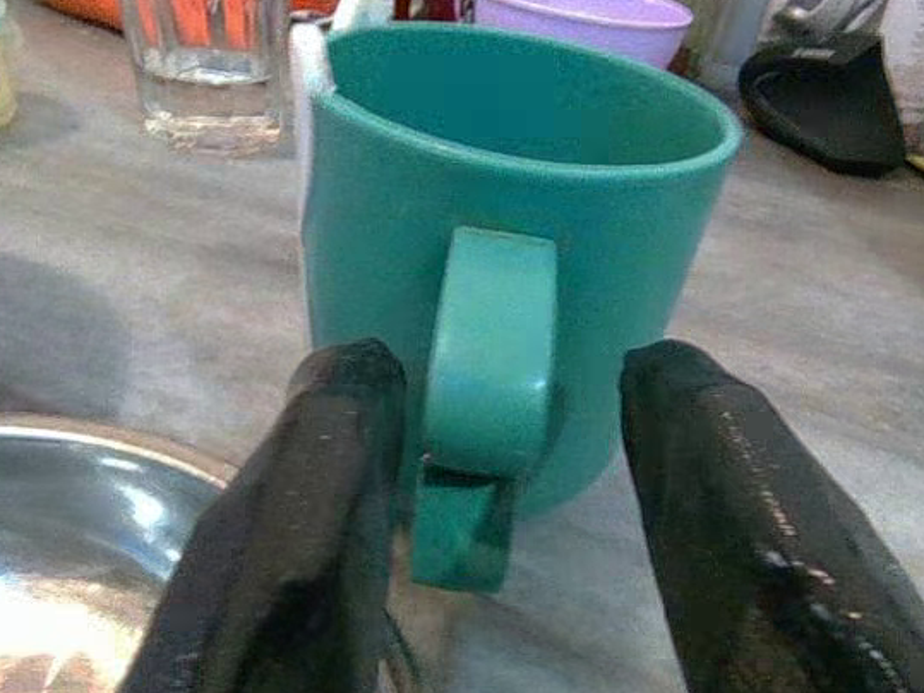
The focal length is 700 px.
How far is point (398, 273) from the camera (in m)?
0.11
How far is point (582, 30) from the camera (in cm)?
34.4
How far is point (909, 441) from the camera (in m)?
0.20
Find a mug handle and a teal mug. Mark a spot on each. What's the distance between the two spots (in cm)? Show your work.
Mug handle: at (492, 352), depth ≈ 8.8 cm
Teal mug: at (511, 189), depth ≈ 9.7 cm
Difference in the image plane ≈ 2.3 cm
Depth difference = 9.7 − 8.8 = 0.9 cm
Straight-line distance = √(difference in the image plane² + depth difference²) = √(2.3² + 0.9²) = 2.5 cm
